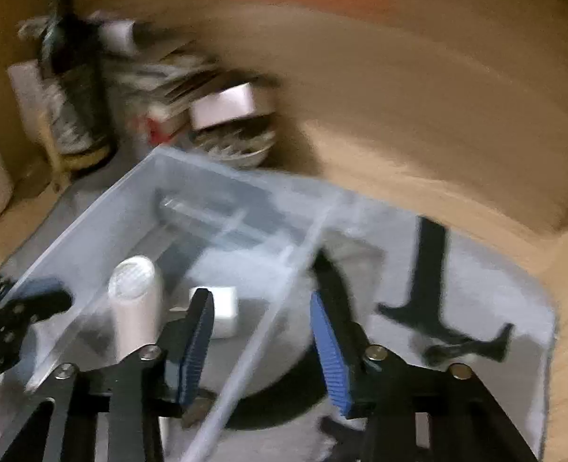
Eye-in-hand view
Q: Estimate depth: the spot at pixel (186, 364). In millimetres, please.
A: 73 mm
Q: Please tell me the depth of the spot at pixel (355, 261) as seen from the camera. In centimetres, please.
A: 27.6 cm
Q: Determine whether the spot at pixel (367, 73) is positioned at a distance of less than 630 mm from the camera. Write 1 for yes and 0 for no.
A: 1
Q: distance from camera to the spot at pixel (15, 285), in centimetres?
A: 13.1 cm
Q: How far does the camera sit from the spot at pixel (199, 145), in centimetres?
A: 30.5 cm
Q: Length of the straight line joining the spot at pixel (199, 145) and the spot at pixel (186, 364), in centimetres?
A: 27.6 cm
